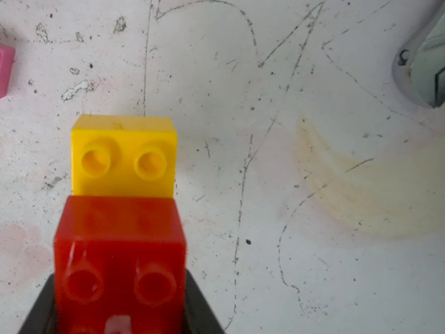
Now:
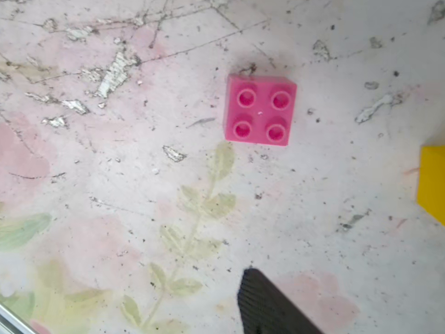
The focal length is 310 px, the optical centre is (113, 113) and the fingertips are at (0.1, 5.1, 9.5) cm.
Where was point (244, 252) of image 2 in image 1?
out of view
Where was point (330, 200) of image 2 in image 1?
[39, 161]
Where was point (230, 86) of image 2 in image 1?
out of view
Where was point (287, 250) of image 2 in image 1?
[4, 201]
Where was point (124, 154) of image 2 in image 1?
out of view
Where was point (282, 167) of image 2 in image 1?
[6, 126]
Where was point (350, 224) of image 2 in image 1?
[52, 184]
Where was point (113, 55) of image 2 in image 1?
out of view
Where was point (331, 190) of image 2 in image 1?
[41, 152]
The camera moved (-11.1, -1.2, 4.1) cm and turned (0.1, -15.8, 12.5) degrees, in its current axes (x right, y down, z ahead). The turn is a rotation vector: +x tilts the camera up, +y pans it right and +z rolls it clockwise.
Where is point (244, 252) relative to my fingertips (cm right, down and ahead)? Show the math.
In image 1: out of view, so can't triangulate
Depth by eye ≈ 20.5 cm
Right of the camera ≈ 8.7 cm
Down from the camera ≈ 8.6 cm
Offset = (right, down, depth) - fingertips = (8.7, 8.6, 20.5) - (0.1, 5.1, 9.5) = (8.6, 3.5, 11.0) cm
Between the fingers? no
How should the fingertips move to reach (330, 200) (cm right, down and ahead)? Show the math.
In image 1: (39, 161)
Lens distortion: small
Corrected for the turn = (39, 161) rotated by (-0.1, 15.8, -12.5) degrees = (137, 166)
Shift in x = 137 - 330 = -193 px
Pixels from centre = 137 - 113 = 24 px
Depth = (focal length × move right - pixels from centre × move ahead) / shift = (310 × (-11.1) - 24 × 4.1) / (-193) = (-3441 - 98.4) / (-193) = -3539.4 / (-193) = 18.3 cm
Right of the camera ≈ 12.9 cm
Down from the camera ≈ 4.8 cm
Offset = (right, down, depth) - fingertips = (12.9, 4.8, 18.3) - (0.1, 5.1, 9.5) = (12.8, -0.3, 8.8) cm
Between the fingers? no
